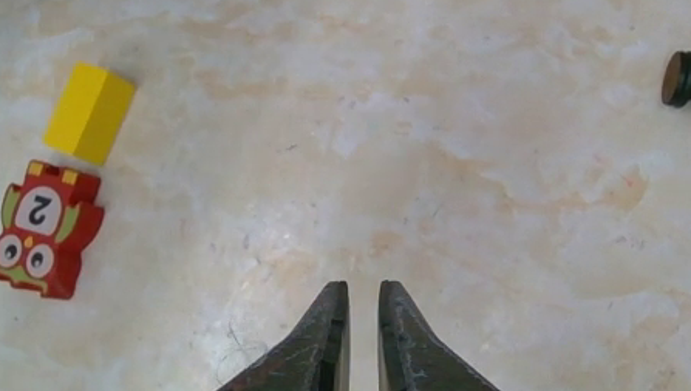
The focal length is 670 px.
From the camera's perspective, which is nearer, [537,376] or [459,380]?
[459,380]

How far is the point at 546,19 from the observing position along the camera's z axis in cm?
31.6

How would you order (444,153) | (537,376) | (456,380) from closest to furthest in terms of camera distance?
(456,380), (537,376), (444,153)

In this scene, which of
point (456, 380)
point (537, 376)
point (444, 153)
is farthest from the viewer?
point (444, 153)

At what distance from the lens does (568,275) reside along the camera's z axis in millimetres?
287

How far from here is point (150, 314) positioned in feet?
1.160

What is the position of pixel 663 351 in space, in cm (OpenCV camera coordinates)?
(13.1, 6.4, 26.7)

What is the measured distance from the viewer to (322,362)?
3.85 inches

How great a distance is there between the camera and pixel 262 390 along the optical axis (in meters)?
0.087

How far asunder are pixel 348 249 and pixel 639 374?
140 mm

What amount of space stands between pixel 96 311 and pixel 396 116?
0.192 metres

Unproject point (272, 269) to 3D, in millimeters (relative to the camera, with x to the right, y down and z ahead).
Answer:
(-36, 37, 336)

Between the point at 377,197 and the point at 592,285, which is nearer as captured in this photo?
the point at 592,285

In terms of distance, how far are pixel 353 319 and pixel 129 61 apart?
0.205 metres

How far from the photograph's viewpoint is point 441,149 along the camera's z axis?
0.320m

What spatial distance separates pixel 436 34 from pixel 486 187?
0.084m

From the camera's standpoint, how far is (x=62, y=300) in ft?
1.228

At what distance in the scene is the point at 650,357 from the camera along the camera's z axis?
0.268 meters

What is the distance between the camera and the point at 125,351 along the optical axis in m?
0.354

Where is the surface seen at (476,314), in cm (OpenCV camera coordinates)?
(5.9, 5.3, 29.7)

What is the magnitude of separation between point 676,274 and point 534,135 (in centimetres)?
8.7

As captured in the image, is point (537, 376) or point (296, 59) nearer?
point (537, 376)

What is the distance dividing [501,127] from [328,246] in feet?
0.331
